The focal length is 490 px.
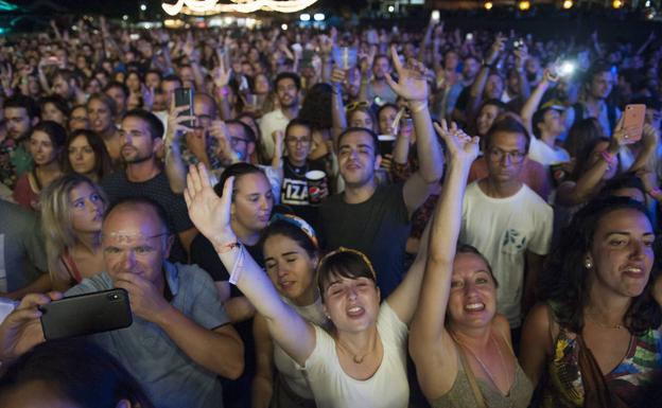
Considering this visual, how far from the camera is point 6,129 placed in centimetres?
452

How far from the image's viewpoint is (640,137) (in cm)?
295

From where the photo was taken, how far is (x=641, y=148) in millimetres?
3229

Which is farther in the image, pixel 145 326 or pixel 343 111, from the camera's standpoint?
pixel 343 111

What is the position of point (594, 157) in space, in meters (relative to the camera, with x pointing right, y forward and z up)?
(1.73, 3.23, 0.31)

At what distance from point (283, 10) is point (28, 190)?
2.30 metres

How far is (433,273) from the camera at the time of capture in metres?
1.74

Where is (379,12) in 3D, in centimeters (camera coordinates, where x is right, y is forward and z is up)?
(238, 2430, 945)

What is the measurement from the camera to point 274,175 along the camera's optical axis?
3.52m

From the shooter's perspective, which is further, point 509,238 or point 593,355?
point 509,238

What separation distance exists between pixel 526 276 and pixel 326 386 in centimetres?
150

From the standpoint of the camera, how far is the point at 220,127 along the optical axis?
3471 millimetres

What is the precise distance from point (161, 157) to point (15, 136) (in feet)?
5.19

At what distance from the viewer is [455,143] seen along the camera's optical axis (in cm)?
189

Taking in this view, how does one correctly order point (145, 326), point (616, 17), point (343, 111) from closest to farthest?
point (145, 326), point (343, 111), point (616, 17)

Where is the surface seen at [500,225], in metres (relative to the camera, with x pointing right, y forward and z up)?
(0.93, 2.71, -0.12)

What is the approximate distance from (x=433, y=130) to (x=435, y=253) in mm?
910

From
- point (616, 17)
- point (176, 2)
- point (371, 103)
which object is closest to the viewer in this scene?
point (176, 2)

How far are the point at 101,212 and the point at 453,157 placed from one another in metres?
1.79

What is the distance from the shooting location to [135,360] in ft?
5.77

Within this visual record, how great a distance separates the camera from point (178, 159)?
3.15 meters

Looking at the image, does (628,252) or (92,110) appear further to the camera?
(92,110)

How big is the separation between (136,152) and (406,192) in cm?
184
